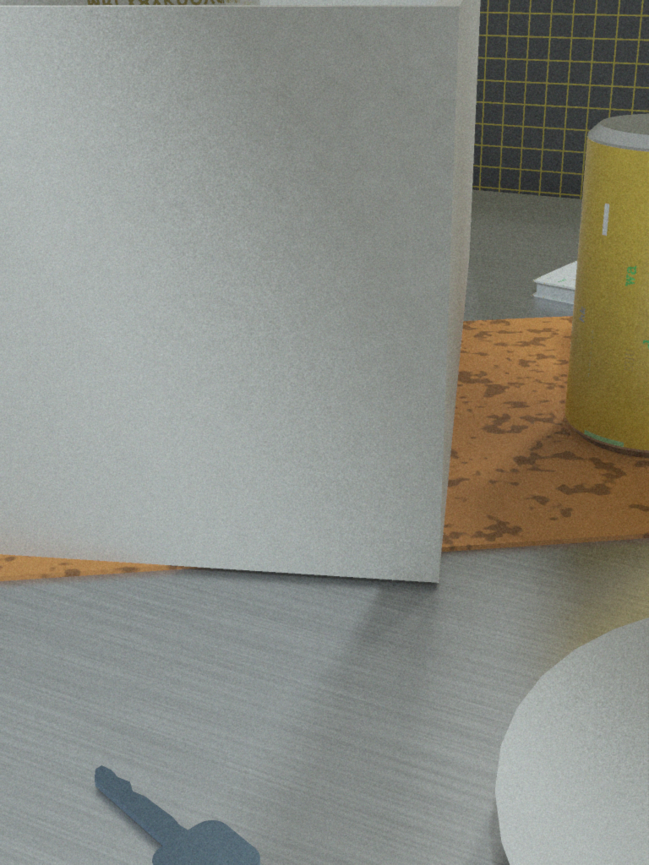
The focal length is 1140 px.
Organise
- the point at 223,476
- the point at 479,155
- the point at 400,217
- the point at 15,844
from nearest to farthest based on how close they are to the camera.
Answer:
1. the point at 15,844
2. the point at 400,217
3. the point at 223,476
4. the point at 479,155

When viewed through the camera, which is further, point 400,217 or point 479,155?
point 479,155

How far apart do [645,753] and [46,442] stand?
0.653 feet

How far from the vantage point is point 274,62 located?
0.996ft

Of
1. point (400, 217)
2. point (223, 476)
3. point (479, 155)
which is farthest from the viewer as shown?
point (479, 155)

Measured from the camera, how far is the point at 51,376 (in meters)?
0.35

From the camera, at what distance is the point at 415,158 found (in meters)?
0.31

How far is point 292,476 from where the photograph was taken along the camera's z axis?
0.35 metres

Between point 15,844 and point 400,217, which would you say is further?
point 400,217

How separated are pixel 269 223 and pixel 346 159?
0.093ft

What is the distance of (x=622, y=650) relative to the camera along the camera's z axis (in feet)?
0.96

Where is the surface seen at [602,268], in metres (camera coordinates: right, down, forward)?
(0.103, -0.061, 0.425)

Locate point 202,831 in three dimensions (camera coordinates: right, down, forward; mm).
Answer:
(-28, 90, 258)

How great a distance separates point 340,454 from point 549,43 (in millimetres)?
670

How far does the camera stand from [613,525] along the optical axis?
1.290 ft

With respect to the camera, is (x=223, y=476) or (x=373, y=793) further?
(x=223, y=476)

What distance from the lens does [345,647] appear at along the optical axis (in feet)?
1.08

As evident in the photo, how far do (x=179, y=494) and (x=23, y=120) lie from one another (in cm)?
12.0

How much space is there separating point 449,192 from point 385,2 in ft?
1.30

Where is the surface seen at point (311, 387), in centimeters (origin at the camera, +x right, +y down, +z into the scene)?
(-0.4, -1.3, 33.9)

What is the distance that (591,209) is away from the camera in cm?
42.5

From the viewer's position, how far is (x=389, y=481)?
34.8 cm

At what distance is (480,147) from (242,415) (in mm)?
682
